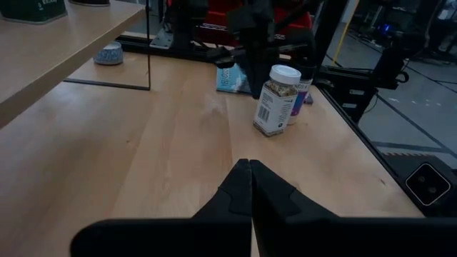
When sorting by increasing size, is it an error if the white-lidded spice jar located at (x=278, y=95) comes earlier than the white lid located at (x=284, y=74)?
yes
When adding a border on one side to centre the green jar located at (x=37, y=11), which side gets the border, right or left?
left
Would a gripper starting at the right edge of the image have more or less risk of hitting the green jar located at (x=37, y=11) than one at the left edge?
less
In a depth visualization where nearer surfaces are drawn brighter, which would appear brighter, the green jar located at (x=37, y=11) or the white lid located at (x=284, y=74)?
the green jar
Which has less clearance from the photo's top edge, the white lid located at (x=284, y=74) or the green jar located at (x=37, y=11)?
the green jar
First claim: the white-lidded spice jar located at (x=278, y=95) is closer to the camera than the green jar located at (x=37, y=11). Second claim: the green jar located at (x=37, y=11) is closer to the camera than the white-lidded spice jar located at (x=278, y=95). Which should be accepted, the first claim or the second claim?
the second claim
